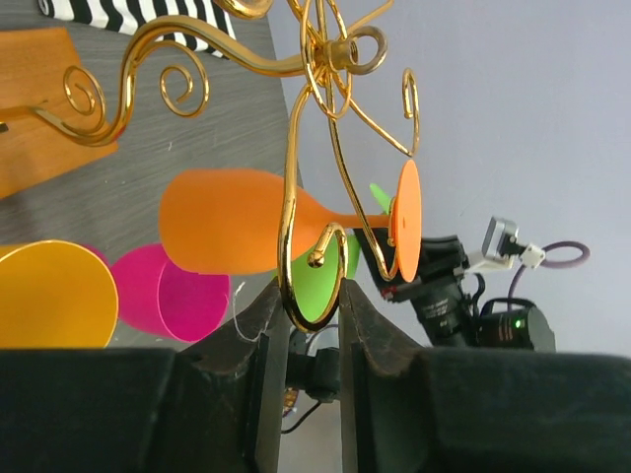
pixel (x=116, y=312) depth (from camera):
25.2 cm
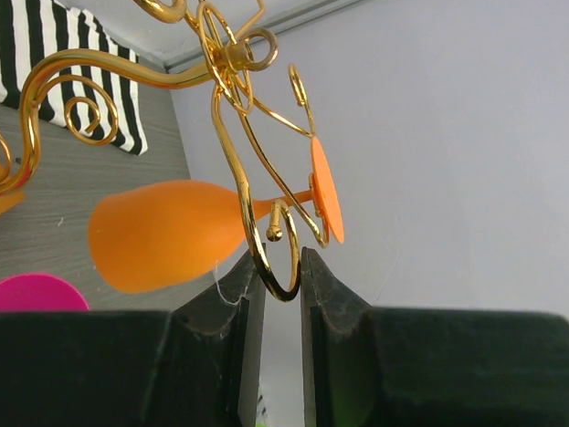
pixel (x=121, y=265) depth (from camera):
24.6 cm
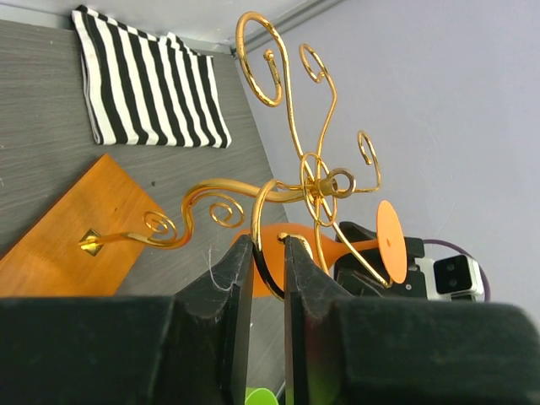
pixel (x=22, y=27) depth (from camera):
39.6 cm
